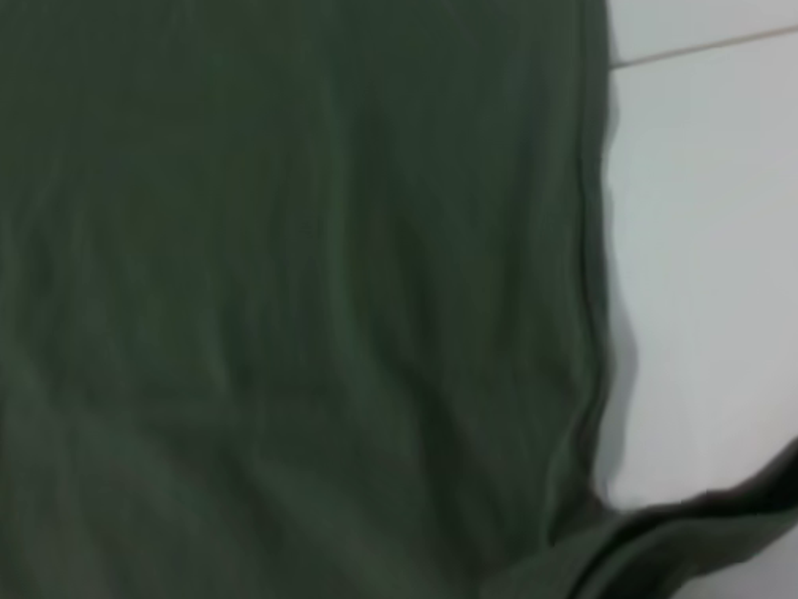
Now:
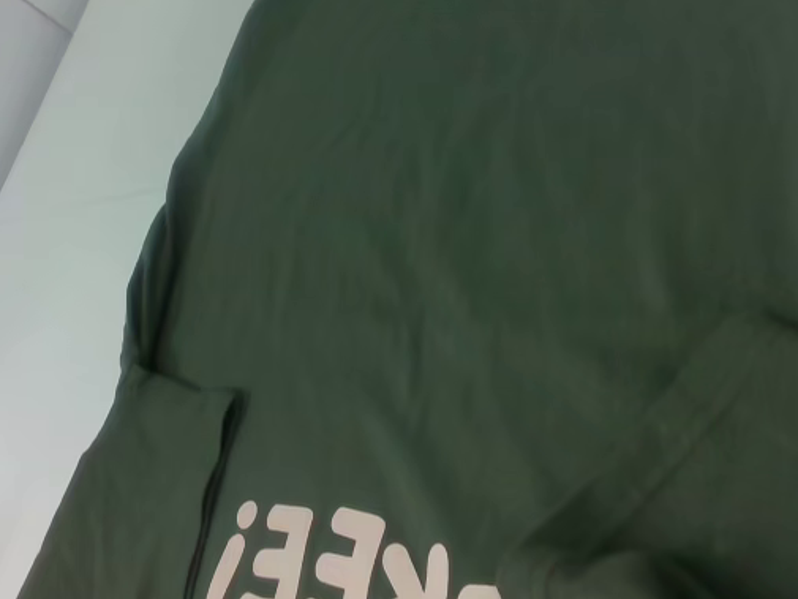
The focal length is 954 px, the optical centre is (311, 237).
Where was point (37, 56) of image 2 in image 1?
out of view
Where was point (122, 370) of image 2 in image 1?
out of view
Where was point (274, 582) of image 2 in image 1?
out of view
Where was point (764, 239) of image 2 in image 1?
[309, 314]
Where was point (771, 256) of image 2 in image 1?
[315, 330]
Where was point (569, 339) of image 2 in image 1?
[144, 425]
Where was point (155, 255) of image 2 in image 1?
out of view
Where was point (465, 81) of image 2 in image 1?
[46, 153]
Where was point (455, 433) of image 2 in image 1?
[34, 539]
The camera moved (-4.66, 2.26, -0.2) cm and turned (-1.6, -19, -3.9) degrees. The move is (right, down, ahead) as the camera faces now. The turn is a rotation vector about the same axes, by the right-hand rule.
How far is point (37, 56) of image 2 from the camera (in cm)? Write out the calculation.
Match in image 1: out of view, so can't triangulate
Depth by eye ≈ 98.9 cm
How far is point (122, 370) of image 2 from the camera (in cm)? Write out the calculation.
Match in image 1: out of view, so can't triangulate
Depth by eye ≈ 58.8 cm
